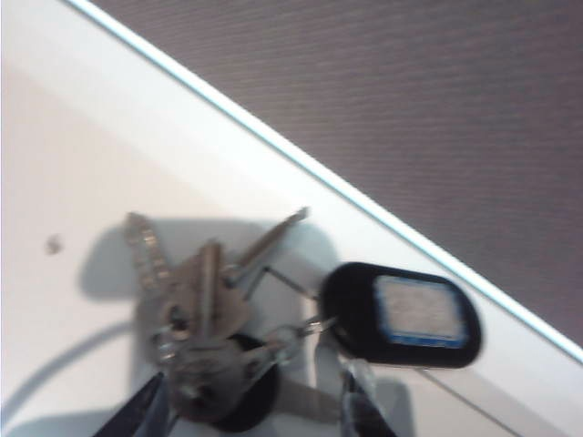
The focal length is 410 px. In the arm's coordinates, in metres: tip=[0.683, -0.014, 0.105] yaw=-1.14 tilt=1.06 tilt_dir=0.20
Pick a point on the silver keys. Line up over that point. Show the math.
Silver keys: pixel (205, 301)
Where the gripper would land: (228, 386)
Offset right in the image ≈ -0.008 m
Offset up in the image ≈ 0.027 m
Image right, in the arm's axes = (cos(yaw), sin(yaw)) = (cos(-1.14), sin(-1.14)) = (0.418, -0.909)
Image up, in the arm's axes = (-sin(yaw), cos(yaw)) = (0.909, 0.418)
Move = offset right · image right + offset up · image up = -0.008 · (0.418, -0.909) + 0.027 · (0.909, 0.418) = (0.021, 0.019) m
Goal = tip + move = (0.683, -0.014) + (0.021, 0.019) = (0.704, 0.005) m
Length of the move = √(0.021² + 0.019²) = 0.028 m
Already lined up (within 0.02 m)? 0.028 ≥ 0.02, so no
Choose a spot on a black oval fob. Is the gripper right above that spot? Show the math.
Black oval fob: pixel (405, 314)
Where the gripper would land: (228, 386)
Offset right in the image ≈ 0.062 m
Offset up in the image ≈ 0.028 m
Image right, in the arm's axes = (cos(yaw), sin(yaw)) = (cos(-1.14), sin(-1.14)) = (0.418, -0.909)
Image up, in the arm's axes = (-sin(yaw), cos(yaw)) = (0.909, 0.418)
Move = offset right · image right + offset up · image up = 0.062 · (0.418, -0.909) + 0.028 · (0.909, 0.418) = (0.051, -0.045) m
Goal = tip + move = (0.683, -0.014) + (0.051, -0.045) = (0.734, -0.059) m
Length of the move = √(0.051² + (-0.045)²) = 0.068 m
Lined up (within 0.02 m)? 0.068 ≥ 0.02, so no
